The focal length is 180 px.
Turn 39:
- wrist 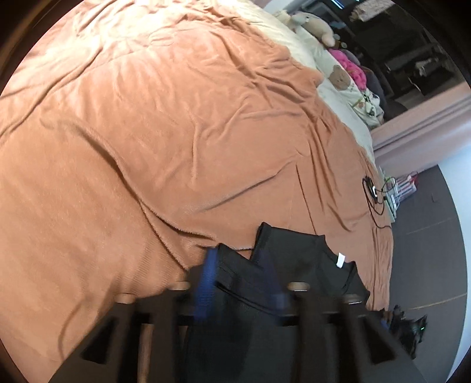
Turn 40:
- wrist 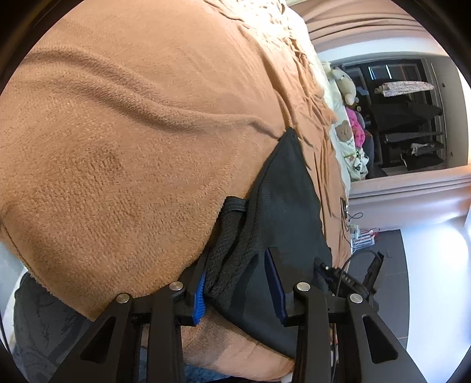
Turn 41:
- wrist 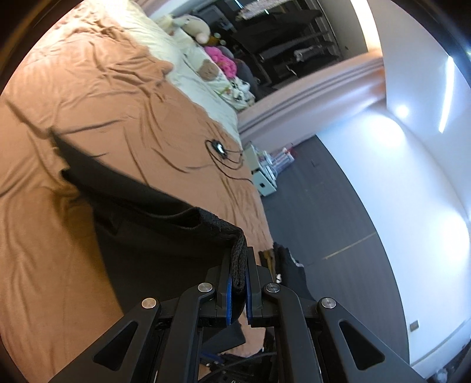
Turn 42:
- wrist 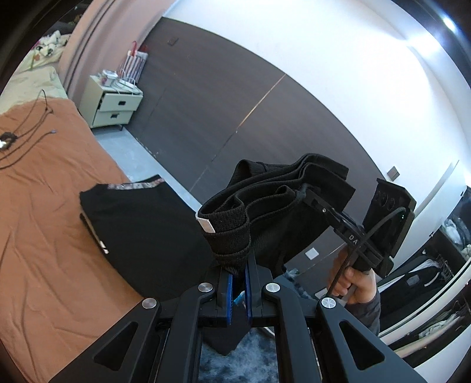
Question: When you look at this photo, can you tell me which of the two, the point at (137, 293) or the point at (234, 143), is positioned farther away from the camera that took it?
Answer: The point at (234, 143)

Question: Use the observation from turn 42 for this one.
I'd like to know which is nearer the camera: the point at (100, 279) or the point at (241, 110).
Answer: The point at (100, 279)

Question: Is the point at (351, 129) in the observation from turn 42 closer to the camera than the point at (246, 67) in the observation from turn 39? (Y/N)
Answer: N

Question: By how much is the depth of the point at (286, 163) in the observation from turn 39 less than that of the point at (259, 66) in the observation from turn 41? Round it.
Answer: 157 cm

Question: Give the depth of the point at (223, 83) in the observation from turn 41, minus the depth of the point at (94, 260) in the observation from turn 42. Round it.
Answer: 104 cm

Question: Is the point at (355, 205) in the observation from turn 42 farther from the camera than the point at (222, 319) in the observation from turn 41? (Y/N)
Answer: Y

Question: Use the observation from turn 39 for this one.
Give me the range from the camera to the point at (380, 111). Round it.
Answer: Approx. 105 cm

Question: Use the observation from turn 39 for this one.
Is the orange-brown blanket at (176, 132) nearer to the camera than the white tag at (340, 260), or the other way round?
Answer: The orange-brown blanket

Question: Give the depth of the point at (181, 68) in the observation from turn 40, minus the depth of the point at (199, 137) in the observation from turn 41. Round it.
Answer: -55 cm

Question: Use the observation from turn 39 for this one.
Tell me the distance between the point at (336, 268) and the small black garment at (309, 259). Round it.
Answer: Approx. 10 cm

